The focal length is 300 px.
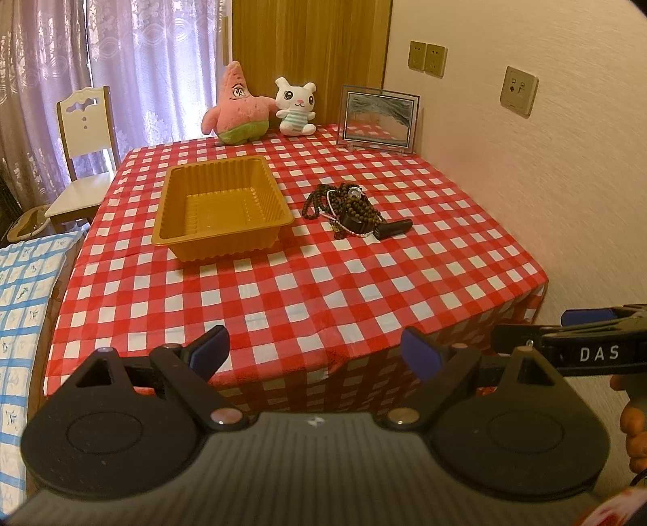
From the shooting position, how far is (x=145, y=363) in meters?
0.08

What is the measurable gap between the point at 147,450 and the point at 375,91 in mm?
865

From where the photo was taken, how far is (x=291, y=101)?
0.80 metres

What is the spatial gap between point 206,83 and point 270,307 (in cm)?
155.7

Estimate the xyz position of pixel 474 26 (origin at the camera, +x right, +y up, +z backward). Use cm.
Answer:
(36.6, 53.3, -47.1)

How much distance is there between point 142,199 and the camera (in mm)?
585

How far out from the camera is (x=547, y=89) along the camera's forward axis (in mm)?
369

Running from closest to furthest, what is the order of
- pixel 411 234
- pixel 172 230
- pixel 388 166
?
1. pixel 172 230
2. pixel 411 234
3. pixel 388 166

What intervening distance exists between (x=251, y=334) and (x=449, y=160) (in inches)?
25.68

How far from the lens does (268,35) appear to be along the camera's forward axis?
712 millimetres

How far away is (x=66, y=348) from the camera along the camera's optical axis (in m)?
0.30

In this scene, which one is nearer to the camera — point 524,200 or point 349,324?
point 349,324

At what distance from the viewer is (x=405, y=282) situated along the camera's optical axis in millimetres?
443

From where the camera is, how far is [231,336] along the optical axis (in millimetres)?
360

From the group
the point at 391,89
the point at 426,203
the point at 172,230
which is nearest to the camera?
the point at 172,230

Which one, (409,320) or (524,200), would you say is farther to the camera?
(524,200)

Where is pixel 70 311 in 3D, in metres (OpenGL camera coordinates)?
(-0.383, -0.086, -0.350)

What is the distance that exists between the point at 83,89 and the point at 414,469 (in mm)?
1949

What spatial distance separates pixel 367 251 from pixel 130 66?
1675 mm

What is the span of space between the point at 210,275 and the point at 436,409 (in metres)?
0.42

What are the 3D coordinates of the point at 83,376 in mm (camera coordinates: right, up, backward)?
(-69, -36, -64)

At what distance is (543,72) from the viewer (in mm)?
362
